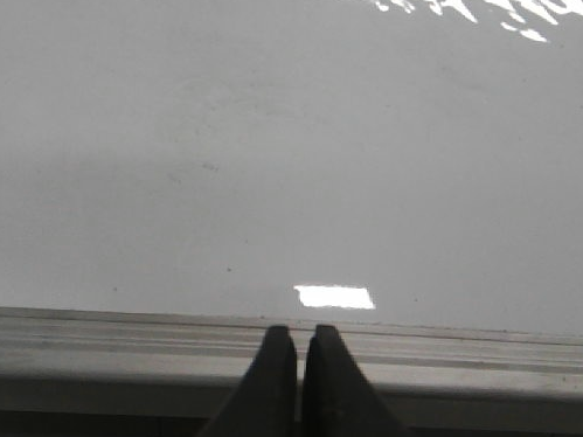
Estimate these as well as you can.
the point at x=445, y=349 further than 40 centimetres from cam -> no
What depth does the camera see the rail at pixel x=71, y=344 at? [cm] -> 17.6 centimetres
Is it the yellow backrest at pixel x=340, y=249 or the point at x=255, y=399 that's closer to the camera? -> I can't find the yellow backrest in this picture.
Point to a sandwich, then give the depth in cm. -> I can't find the sandwich in this picture.
